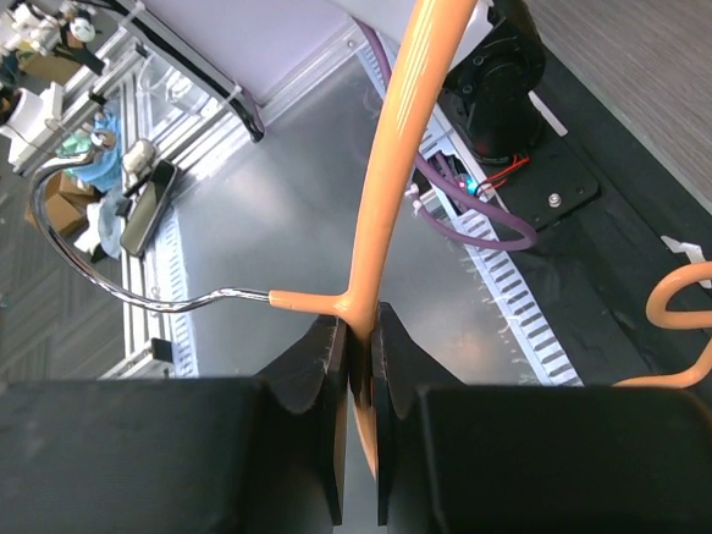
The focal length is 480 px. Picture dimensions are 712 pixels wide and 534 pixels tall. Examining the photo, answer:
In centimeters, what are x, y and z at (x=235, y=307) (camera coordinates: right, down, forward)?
(-14.3, 4.7, 57.2)

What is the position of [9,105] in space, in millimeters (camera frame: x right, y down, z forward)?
(-743, -346, 1029)

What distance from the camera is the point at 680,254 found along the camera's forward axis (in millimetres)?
336

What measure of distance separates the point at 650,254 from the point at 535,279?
83 millimetres

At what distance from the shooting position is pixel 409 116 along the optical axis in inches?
3.27

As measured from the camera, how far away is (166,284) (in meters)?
0.663

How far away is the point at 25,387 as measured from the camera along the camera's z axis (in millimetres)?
35

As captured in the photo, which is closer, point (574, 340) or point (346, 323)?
point (346, 323)

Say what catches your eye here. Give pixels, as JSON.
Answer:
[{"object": "hanger", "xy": [398, 171]}]

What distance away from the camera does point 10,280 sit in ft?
9.790

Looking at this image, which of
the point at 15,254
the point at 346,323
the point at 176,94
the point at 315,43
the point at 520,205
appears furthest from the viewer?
the point at 15,254

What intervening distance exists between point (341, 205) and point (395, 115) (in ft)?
1.475

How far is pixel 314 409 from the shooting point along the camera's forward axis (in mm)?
67

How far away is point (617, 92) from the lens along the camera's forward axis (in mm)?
402

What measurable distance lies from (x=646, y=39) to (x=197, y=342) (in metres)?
0.565

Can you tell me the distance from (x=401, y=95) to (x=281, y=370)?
0.178 ft

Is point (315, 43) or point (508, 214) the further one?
point (315, 43)

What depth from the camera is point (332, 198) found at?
542 millimetres
